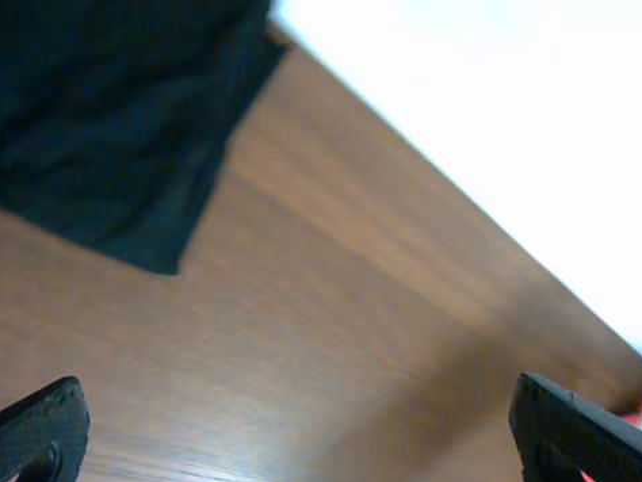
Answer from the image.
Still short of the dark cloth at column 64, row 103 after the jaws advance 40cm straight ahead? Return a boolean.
False
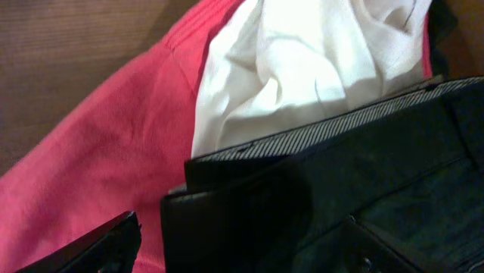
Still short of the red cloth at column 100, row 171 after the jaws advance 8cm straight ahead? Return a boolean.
False
